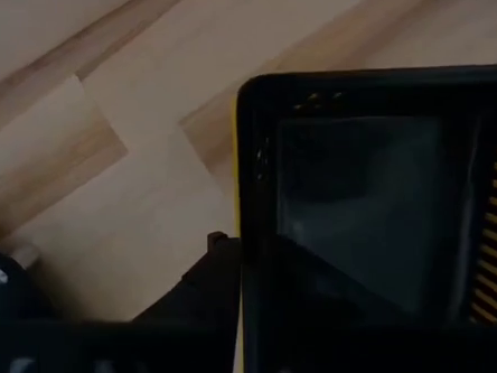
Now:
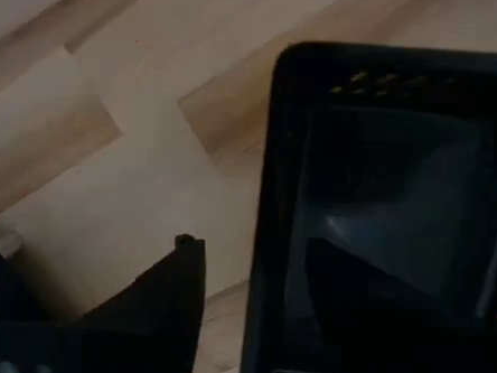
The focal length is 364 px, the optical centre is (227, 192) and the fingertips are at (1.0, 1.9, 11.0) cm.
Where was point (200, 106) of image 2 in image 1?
[199, 125]
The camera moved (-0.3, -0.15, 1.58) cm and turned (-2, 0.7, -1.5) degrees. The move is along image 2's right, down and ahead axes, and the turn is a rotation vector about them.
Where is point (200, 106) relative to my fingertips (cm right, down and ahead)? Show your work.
Same point in image 1: (199, 125)
Lens distortion: small
With the camera's turn undone = (199, 125) rotated by (2, -0.7, 1.5) degrees = (196, 111)
Disparity in y = 111 - 106 = 5 px, too small to triangulate
Depth ≈ 16.0 cm
Right of the camera = (x - centre x) × depth / focal length = (200 - 227) × 16.0 / 364 = -1.2 cm
Down from the camera = (y - centre y) × depth / focal length = (106 - 192) × 16.0 / 364 = -3.8 cm
Offset = (right, down, depth) - fingertips = (-1.2, -3.8, 16.0) - (1.0, 1.9, 11.0) = (-2.2, -5.7, 5.0) cm
Is that point where the fingertips would close? no
